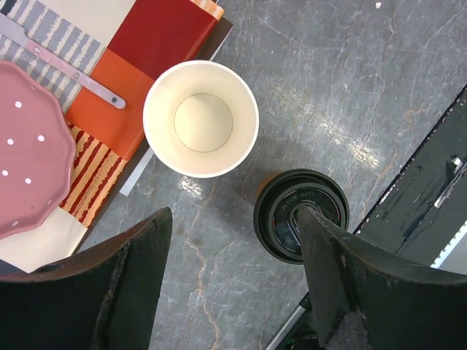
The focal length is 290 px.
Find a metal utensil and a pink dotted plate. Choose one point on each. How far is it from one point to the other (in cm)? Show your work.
Metal utensil: at (15, 29), depth ≈ 29.8 cm
Pink dotted plate: at (38, 146), depth ≈ 31.1 cm
Offset in the image plane ≈ 12.2 cm
Depth offset = 31.1 - 29.8 = 1.3 cm
Distance = √(offset in the image plane² + depth offset²) = √(12.2² + 1.3²) = 12.3 cm
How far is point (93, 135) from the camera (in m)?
0.322
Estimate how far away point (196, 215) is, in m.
0.349
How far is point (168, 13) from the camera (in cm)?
30.6
